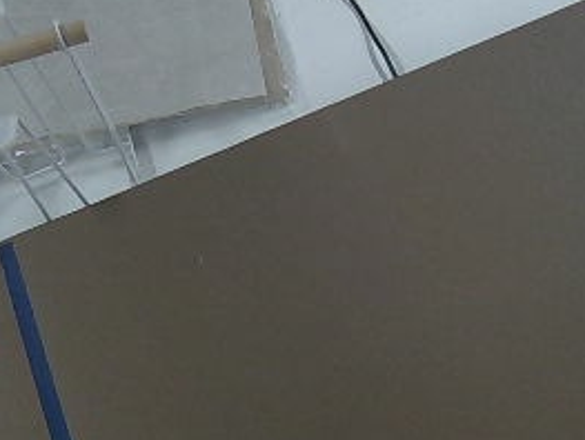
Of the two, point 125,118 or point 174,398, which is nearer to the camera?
point 174,398

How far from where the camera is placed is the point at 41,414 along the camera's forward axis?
1.861 feet

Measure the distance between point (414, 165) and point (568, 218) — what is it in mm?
95

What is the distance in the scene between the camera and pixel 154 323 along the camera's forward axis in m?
0.586

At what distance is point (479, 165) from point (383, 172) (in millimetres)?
56

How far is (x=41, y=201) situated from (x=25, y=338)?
16.2 cm

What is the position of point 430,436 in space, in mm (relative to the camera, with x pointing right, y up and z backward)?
(71, -111, -525)

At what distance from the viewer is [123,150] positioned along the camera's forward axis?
28.74 inches

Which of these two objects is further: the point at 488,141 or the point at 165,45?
the point at 165,45

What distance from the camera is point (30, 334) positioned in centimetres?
59.5

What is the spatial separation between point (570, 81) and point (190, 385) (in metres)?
0.291

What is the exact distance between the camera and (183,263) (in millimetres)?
603

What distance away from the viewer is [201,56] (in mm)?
800

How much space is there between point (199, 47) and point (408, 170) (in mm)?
260

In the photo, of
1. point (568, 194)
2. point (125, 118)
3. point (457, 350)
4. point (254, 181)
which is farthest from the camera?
point (125, 118)

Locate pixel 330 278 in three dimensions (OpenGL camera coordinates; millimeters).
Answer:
(21, -33, -582)

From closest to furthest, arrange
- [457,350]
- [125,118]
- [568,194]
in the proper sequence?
[457,350] → [568,194] → [125,118]

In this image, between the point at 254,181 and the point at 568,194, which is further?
the point at 254,181

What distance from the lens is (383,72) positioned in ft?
2.560

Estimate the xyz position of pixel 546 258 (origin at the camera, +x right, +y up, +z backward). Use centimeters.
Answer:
(14.0, -2.2, -56.8)

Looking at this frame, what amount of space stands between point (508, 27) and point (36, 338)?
42.3 centimetres

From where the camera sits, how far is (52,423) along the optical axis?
56.3 centimetres

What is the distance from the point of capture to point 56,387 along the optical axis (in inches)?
22.58
